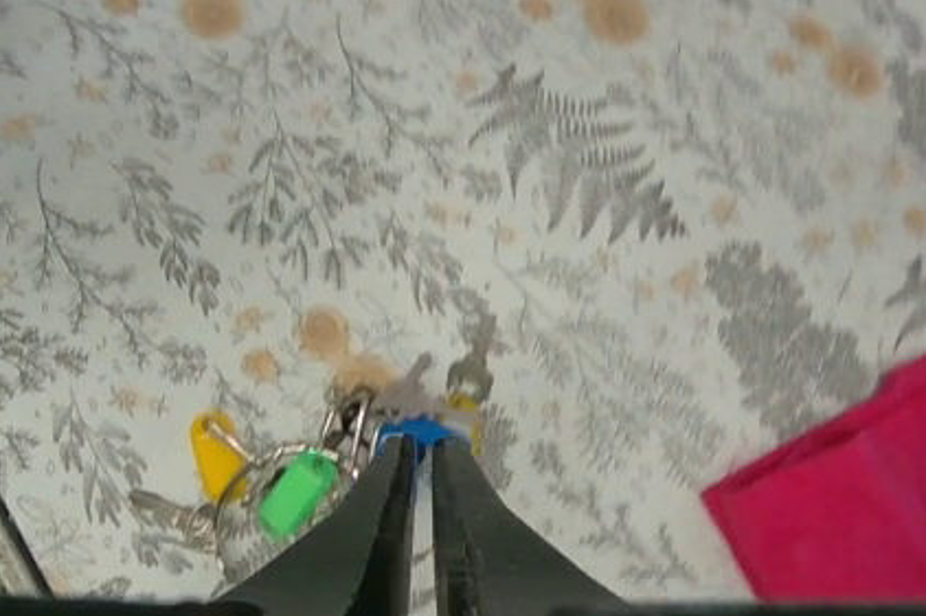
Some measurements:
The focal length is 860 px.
**left or right: which way should the green key move to be centred horizontally in the shot?**
Right.

**Does forward motion of 0.07 m put the gripper's fingertips on the far side of the point level with the green key?**
No.

